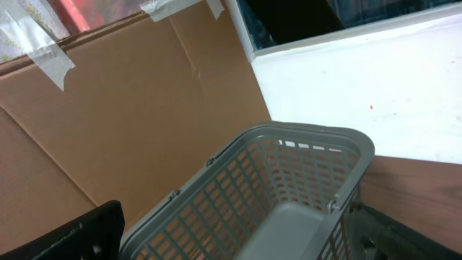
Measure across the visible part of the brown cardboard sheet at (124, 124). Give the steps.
Actual size ~ 59.2 cm
Opposite edges: (51, 158), (250, 68)
Size in the image = sqrt((250 - 51)**2 + (158 - 68)**2) = 218 px
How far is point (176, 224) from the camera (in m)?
0.457
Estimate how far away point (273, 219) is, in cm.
61.6
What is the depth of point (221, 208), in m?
0.529
